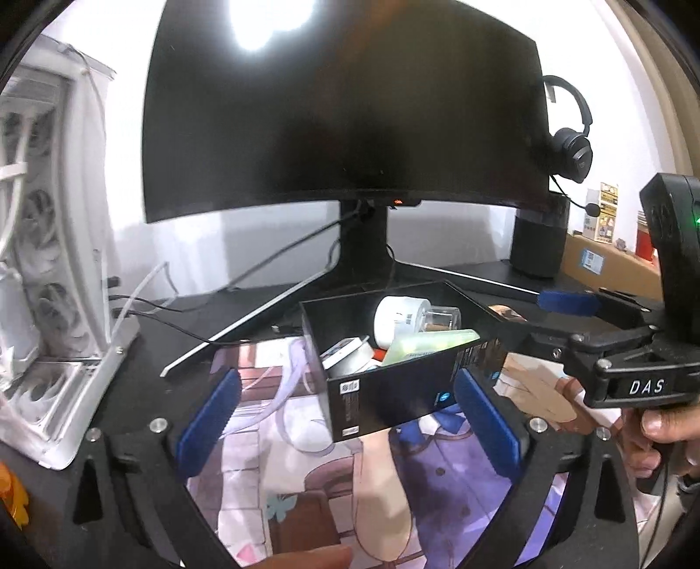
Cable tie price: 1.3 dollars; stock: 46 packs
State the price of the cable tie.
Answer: 1.3 dollars
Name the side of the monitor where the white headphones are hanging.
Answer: The right side, but the headphones are black.
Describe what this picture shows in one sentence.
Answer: A desk with a large dark monitor, an open black box holding several items on an illustrated mat, a white computer case with fans on the left, and black grippers with blue pads in the foreground.
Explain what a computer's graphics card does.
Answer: It processes and renders the images that are shown on the screen.
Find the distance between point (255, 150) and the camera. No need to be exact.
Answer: Seen from the camera, point (255, 150) lies at a depth of 246 millimetres.
